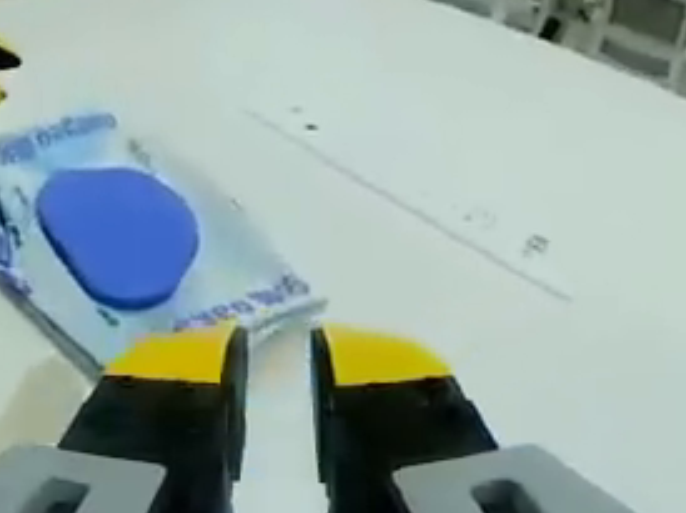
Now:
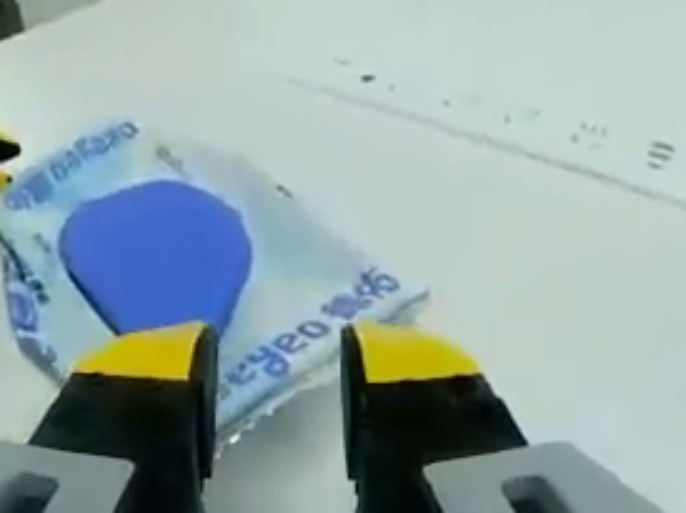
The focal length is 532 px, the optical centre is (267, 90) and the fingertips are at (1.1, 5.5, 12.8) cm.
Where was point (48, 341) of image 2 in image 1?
[23, 278]
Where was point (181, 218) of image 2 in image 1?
[144, 205]
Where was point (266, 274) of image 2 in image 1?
[208, 262]
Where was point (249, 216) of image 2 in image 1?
[201, 216]
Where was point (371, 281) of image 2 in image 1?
[289, 283]
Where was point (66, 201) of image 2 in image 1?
[46, 166]
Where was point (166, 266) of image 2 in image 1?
[128, 241]
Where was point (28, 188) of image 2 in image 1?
[15, 149]
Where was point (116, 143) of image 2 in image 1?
[96, 129]
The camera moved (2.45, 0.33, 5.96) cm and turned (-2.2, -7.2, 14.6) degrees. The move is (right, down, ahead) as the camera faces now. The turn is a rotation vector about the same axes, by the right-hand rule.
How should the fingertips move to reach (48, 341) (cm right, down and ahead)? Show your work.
Match in image 1: (23, 278)
Lens distortion: significant, but it mostly cancels in the depth
Corrected for the turn = (23, 278) rotated by (2.2, 7.2, -14.6) degrees = (151, 292)
Shift in x = 151 - 48 = 103 px
Pixels from centre = 151 - 267 = -116 px
Depth = (focal length × move right - pixels from centre × move ahead) / shift = (532 × 2.45 - (-116) × 5.96) / 103 = (1303.4 - (-691.36)) / 103 = 1994.76 / 103 = 19.4 cm
Right of the camera ≈ -9.3 cm
Down from the camera ≈ 10.8 cm
Offset = (right, down, depth) - fingertips = (-9.3, 10.8, 19.4) - (1.1, 5.5, 12.8) = (-10.4, 5.3, 6.6) cm
Between the fingers? no
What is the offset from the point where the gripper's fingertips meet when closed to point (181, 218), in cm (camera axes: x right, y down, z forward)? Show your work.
Match in image 1: (144, 205)
Lens distortion: small
Corrected for the turn = (144, 205) rotated by (2.2, 7.2, -14.6) degrees = (242, 200)
Shift in x = 242 - 181 = 61 px
Pixels from centre = 242 - 267 = -25 px
Depth = (focal length × move right - pixels from centre × move ahead) / shift = (532 × 2.45 - (-25) × 5.96) / 61 = (1303.4 - (-149)) / 61 = 1452.4 / 61 = 23.8 cm
Right of the camera ≈ -4.0 cm
Down from the camera ≈ 5.9 cm
Offset = (right, down, depth) - fingertips = (-4.0, 5.9, 23.8) - (1.1, 5.5, 12.8) = (-5.1, 0.4, 11.0) cm
Between the fingers? no
